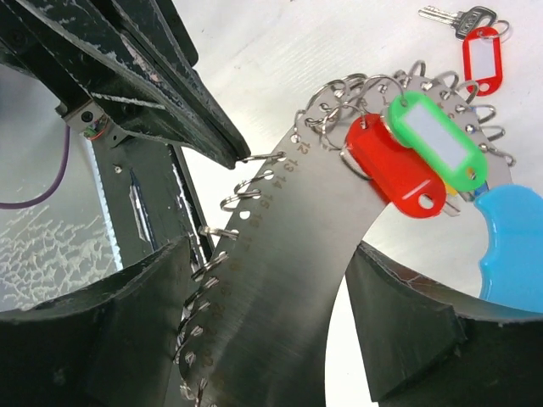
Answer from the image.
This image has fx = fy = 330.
Input: I need the distance from the fingertips to the blue segment at (512, 208). Answer in a sentence.
Output: I'd put it at 0.097 m.
Input: Camera distance of the red-tagged key at (404, 178)? Tell me briefly.
Output: Close to 0.125 m.
Input: How far is the red tag at (481, 51) beyond where the jaws currently end, along the gripper axis? Tell me briefly.
Output: Roughly 0.146 m.
Input: Is the gripper to the left of the green tag at (419, 125) in the image? Answer yes or no.
Output: Yes
Input: Lateral offset, tool tip to the red tag at (481, 51)? Tell me briefly.
Output: About 0.149 m right.
Input: How far does the hand need to go straight ahead to be even with the green tag at (419, 125)? Tell me briefly.
Output: 0.019 m along the approach axis.
Input: left/right distance from the fingertips to the red-tagged key at (404, 178)
Tell me briefly.
Output: Approximately 0.052 m right.
